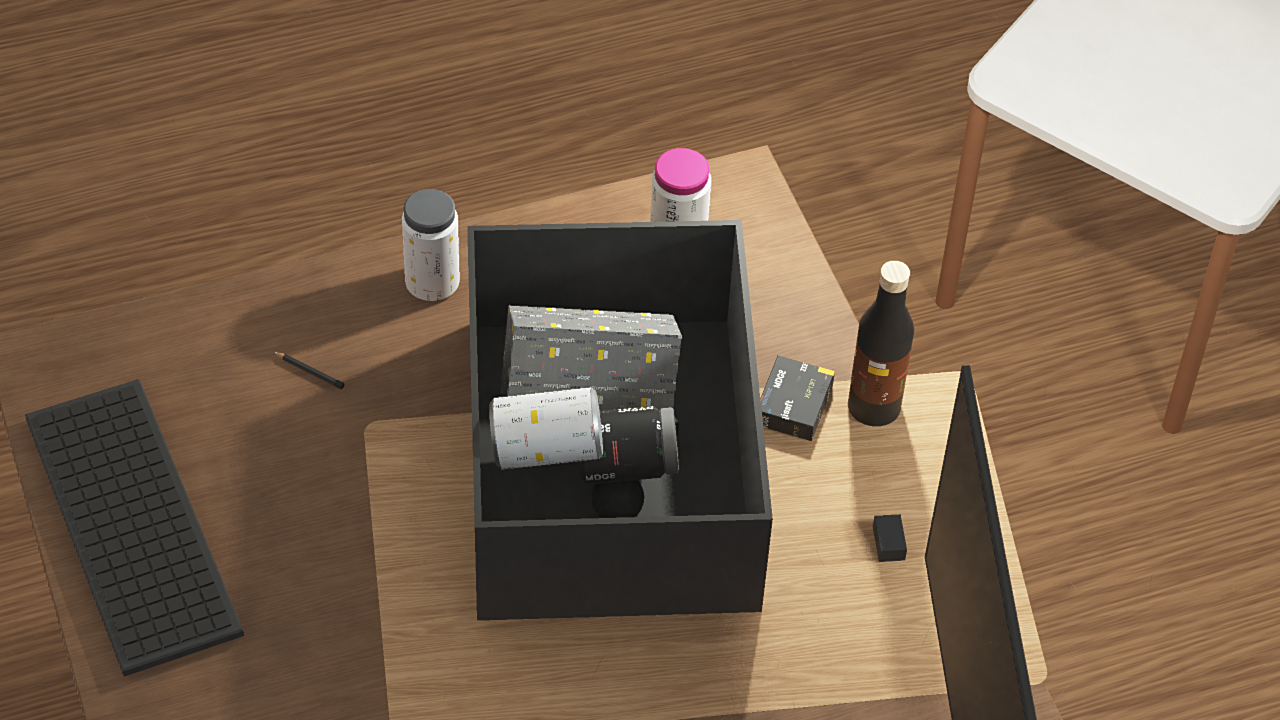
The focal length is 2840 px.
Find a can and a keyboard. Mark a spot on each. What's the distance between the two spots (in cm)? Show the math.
Can: pixel (546, 428), depth ≈ 290.3 cm
Keyboard: pixel (133, 527), depth ≈ 302.1 cm
Offset in the image plane ≈ 45.6 cm
Depth offset = 302.1 - 290.3 = 11.8 cm
Total distance = √(offset in the image plane² + depth offset²) = √(45.6² + 11.8²) = 47.1 cm
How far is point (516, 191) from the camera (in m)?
4.279
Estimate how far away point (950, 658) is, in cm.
278.3
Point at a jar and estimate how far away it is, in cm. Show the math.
Location: (634, 446)
Edges: (624, 409), (630, 480)
Apparent size = √((630 - 624)² + (480 - 409)²) = 71 px
True size ≈ 7.5 cm
Depth = focal length × true size / apparent size = 2840 × 7.5 / 71 = 300.0 cm
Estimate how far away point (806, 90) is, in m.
4.428
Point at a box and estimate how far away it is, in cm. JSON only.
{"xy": [795, 397], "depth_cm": 314.0}
